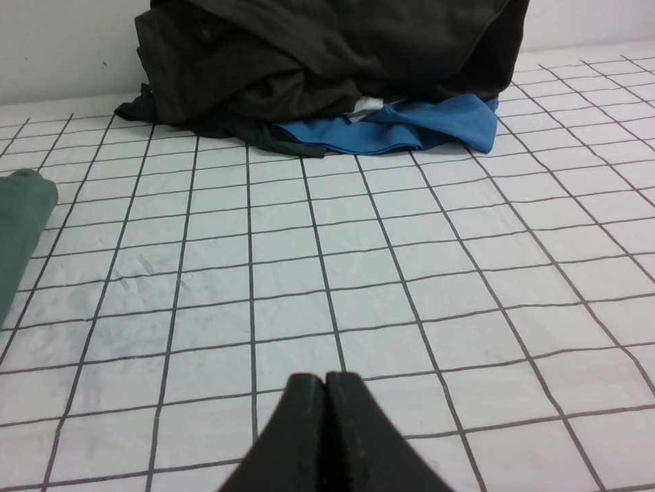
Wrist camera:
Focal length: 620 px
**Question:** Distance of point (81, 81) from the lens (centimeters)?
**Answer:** 75.2 cm

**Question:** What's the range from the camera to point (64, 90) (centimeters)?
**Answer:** 75.6 cm

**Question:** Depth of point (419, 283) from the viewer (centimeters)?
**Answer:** 40.4 cm

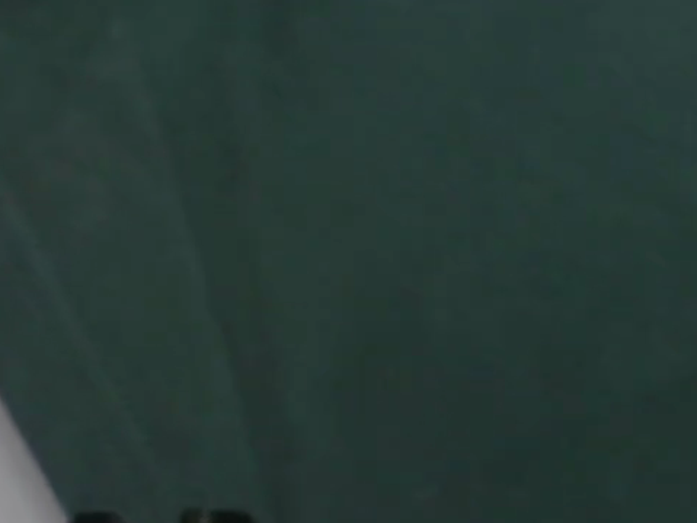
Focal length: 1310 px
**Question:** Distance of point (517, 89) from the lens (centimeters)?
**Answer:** 20.6 cm

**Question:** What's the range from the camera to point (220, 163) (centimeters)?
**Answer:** 21.9 cm

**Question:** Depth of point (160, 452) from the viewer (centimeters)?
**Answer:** 23.2 cm

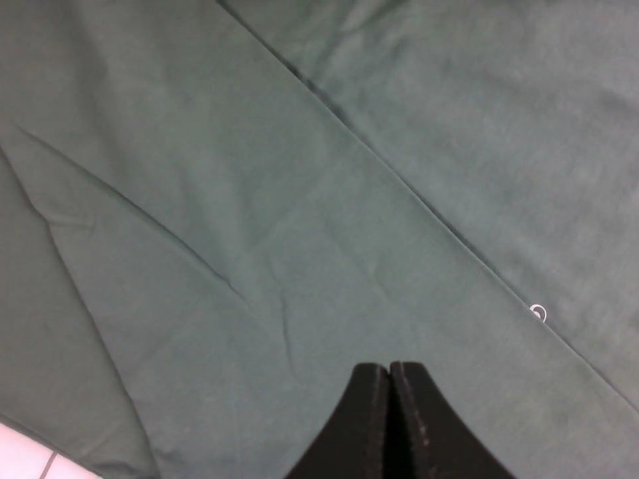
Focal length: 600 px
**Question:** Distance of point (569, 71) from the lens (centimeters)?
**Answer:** 29.3 cm

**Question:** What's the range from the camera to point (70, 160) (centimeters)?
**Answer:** 34.6 cm

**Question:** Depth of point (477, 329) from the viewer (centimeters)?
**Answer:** 29.5 cm

